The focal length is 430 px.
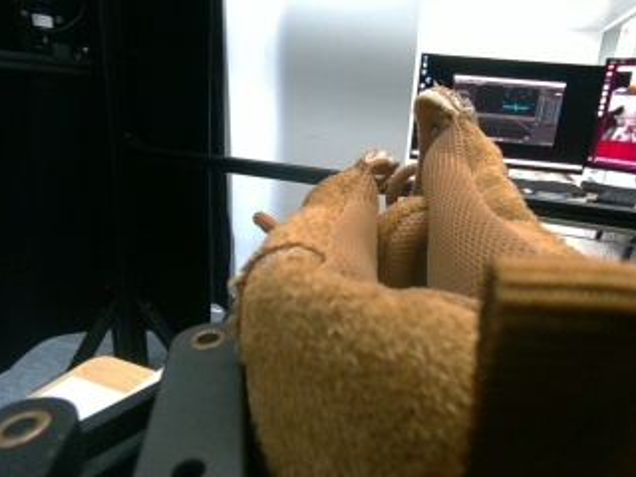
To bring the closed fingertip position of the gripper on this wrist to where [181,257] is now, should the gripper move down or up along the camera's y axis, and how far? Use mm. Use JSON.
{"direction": "down", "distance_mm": 58}

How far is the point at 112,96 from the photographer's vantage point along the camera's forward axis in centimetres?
128.0

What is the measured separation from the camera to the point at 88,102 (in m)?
1.29

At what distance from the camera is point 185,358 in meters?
0.08

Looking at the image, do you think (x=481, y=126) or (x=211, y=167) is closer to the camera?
(x=211, y=167)

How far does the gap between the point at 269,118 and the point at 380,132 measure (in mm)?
436

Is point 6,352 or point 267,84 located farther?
point 267,84

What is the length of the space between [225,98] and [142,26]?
0.45 m

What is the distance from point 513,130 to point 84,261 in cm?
149.3

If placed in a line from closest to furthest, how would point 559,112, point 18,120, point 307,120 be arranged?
point 18,120 < point 559,112 < point 307,120

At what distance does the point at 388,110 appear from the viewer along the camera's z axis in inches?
60.52

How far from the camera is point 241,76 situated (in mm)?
1661

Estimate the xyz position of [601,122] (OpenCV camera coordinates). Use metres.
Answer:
(0.948, -0.390, 1.367)

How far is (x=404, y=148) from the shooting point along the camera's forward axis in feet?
5.13

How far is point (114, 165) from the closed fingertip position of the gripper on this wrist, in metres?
1.39

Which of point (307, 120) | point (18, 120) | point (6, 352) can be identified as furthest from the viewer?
point (307, 120)

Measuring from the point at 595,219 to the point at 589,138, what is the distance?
0.71m

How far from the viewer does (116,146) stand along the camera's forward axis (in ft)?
4.36

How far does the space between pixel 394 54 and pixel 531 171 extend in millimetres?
634

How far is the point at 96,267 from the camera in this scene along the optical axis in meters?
1.49

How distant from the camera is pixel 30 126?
47.18 inches

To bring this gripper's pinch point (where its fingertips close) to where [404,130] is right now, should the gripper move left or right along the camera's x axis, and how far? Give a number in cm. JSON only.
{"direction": "right", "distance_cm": 29.7}

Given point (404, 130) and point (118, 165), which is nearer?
point (118, 165)

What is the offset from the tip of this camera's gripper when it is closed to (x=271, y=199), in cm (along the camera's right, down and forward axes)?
(-20.3, -16.4, 166.8)

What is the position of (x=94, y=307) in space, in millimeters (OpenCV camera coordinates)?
(-753, 232, 1519)

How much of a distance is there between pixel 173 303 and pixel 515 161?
1316mm

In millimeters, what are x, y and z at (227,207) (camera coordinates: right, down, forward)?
(-362, -126, 1789)
